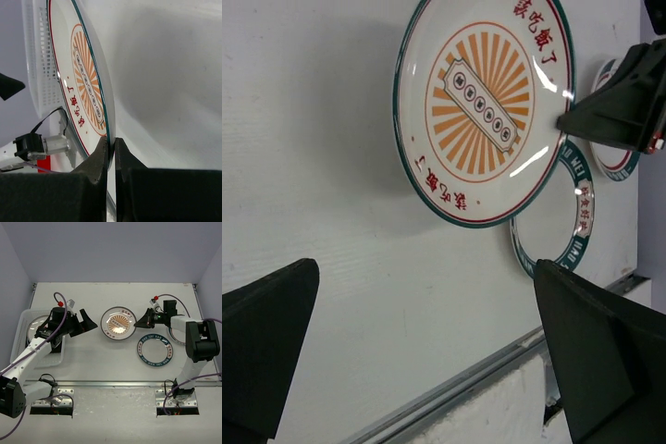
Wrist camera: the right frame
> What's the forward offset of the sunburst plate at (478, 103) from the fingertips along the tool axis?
16.4 centimetres
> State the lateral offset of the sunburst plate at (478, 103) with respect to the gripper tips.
Right 3.6 centimetres
